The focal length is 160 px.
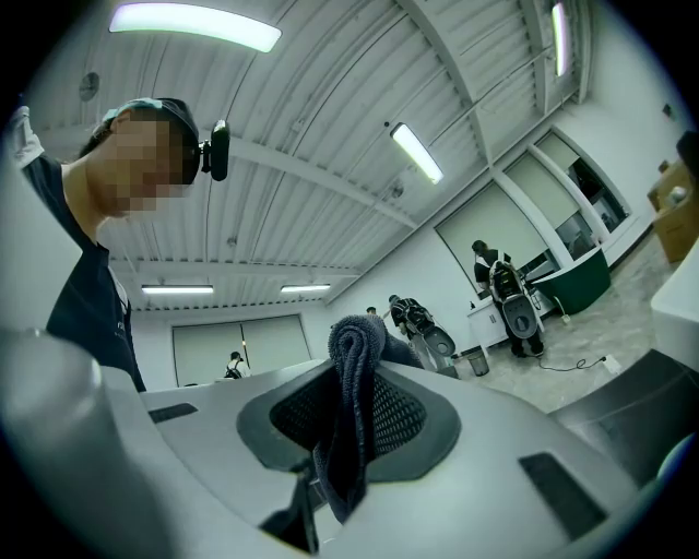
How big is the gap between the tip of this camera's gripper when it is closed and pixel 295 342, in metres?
5.009

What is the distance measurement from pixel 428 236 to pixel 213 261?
4.177 m

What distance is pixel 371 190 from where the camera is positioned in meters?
2.309

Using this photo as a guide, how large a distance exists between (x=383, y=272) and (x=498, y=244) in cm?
260.3

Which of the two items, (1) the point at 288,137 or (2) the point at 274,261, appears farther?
(2) the point at 274,261

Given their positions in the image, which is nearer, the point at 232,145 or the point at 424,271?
the point at 232,145

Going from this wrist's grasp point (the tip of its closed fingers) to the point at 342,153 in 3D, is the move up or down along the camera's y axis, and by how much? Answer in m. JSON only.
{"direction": "up", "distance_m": 1.516}

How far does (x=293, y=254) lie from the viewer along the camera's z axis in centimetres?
298.6

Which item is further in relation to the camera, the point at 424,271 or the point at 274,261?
the point at 424,271

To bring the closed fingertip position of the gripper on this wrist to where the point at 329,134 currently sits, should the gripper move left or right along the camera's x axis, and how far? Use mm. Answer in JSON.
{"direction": "left", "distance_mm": 218}

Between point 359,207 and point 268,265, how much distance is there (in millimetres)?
1973

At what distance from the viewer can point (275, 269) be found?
3.002 metres

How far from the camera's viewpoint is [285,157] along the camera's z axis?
4.550 ft

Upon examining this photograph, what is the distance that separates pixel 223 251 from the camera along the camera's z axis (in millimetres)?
2198

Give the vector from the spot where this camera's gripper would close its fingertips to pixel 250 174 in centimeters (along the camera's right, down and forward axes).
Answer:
(-109.0, -120.5, 135.7)

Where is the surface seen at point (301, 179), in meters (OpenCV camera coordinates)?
(-0.590, -1.206, 1.777)

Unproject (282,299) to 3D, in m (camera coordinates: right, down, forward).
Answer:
(-1.942, 0.589, 4.461)

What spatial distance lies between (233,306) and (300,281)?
193.0cm

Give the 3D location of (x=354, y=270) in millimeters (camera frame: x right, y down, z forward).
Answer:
(99, -235, 4382)

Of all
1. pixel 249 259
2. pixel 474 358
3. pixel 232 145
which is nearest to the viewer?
pixel 232 145

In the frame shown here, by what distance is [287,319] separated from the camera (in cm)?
465.9

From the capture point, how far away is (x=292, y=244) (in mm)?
2716

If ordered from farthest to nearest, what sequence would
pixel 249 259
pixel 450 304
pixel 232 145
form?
pixel 450 304, pixel 249 259, pixel 232 145

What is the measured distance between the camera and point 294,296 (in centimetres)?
458.3

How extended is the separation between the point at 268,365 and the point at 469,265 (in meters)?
5.226

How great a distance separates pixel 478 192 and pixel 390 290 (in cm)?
293.1

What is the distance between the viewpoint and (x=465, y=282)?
9.282 feet
